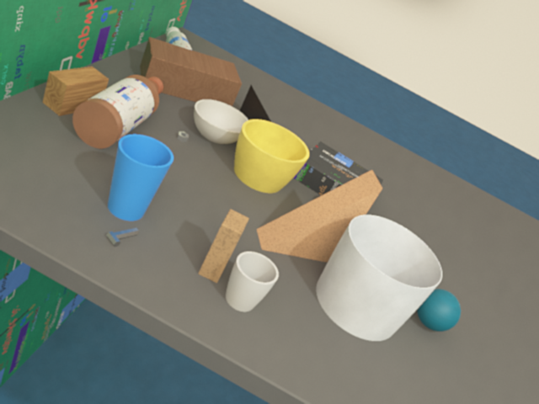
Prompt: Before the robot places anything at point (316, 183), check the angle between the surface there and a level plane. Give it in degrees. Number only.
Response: 90

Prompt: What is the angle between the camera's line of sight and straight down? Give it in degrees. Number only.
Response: 59

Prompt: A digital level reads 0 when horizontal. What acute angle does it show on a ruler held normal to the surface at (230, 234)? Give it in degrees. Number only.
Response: 1

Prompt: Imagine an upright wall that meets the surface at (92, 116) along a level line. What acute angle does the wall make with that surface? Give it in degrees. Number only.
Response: 0

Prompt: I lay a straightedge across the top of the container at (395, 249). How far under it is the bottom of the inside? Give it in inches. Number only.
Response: 4

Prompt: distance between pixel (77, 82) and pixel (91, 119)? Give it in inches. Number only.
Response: 3

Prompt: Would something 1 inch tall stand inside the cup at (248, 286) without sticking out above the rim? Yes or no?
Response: yes

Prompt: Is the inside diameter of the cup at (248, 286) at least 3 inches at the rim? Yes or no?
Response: no

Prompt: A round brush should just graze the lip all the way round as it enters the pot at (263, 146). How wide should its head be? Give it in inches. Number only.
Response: 4

